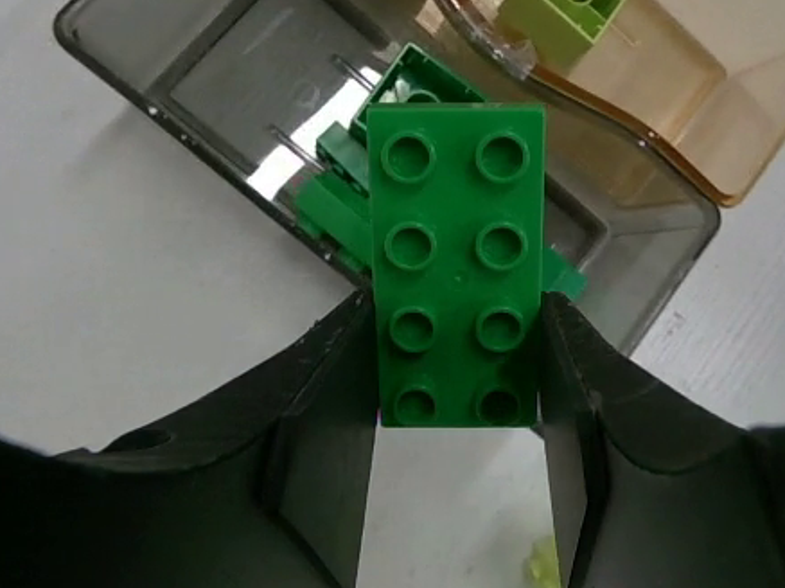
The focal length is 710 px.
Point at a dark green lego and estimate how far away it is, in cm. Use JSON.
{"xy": [457, 169], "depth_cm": 12.9}
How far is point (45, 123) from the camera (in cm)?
21.3
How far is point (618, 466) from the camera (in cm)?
5.9
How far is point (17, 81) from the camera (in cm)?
21.2
